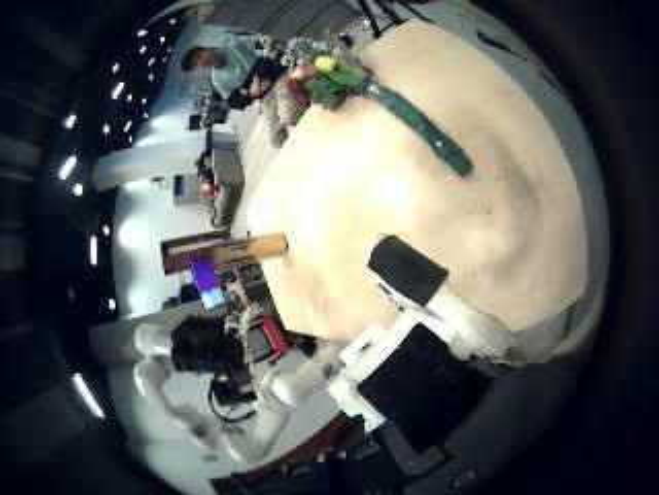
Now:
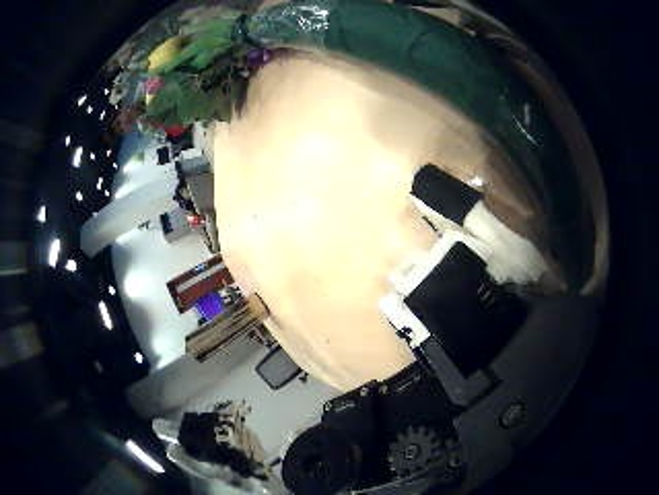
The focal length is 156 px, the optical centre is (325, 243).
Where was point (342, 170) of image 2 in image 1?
[381, 145]
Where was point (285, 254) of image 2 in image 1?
[337, 184]
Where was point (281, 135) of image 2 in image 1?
[358, 129]
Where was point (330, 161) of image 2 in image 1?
[377, 142]
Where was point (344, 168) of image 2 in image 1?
[382, 145]
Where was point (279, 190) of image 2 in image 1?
[348, 150]
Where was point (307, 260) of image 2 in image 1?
[352, 184]
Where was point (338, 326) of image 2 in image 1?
[358, 228]
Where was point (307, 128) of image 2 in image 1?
[372, 130]
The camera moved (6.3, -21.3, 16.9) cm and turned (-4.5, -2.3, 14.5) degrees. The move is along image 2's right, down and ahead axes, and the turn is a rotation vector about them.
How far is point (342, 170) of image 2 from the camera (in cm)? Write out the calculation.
In image 1: (381, 145)
Lens distortion: too large to triangulate
Depth: about 11.0 cm
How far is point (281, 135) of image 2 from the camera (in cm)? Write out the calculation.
In image 1: (358, 129)
Lens distortion: too large to triangulate
Depth: about 13.5 cm
